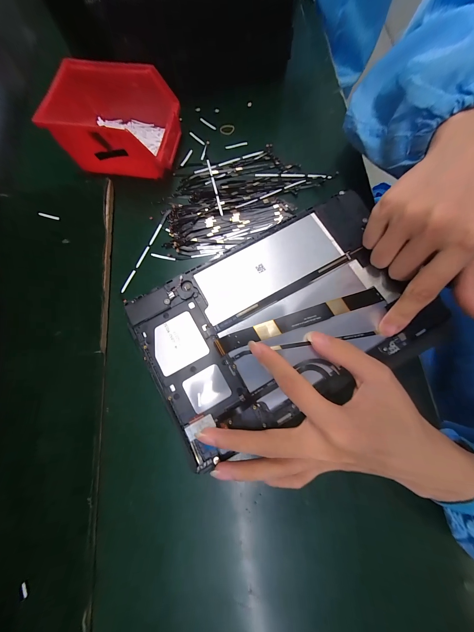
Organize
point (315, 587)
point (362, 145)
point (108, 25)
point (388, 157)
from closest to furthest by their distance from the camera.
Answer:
point (388, 157) → point (362, 145) → point (108, 25) → point (315, 587)

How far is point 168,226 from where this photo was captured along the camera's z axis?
0.962 feet

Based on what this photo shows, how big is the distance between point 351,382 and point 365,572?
1.362 feet

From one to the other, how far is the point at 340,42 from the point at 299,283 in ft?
2.504

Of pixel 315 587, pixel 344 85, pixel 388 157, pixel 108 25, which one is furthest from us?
pixel 344 85

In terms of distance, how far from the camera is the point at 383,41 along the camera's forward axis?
23.94 inches

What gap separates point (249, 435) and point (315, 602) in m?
0.376

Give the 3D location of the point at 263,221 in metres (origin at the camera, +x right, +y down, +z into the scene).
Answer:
(0.033, -0.121, 0.286)

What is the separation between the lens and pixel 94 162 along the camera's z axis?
0.994 ft

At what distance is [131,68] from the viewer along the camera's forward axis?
27.3 centimetres

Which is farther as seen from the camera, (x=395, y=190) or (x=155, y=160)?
(x=155, y=160)

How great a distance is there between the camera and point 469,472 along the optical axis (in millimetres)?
150

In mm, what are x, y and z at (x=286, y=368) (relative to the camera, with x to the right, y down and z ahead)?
(37, 39, 164)

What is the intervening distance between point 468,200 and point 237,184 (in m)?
0.247

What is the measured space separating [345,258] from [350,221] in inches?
1.50

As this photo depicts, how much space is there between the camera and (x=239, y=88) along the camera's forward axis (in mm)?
339

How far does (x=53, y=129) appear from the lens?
25.9cm

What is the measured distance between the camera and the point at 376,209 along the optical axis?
17.4cm

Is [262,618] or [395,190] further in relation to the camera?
[262,618]

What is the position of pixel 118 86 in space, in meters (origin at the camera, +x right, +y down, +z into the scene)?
(-0.155, -0.298, 0.291)

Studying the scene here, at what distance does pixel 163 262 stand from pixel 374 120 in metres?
0.278

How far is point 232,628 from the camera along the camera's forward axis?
269 mm
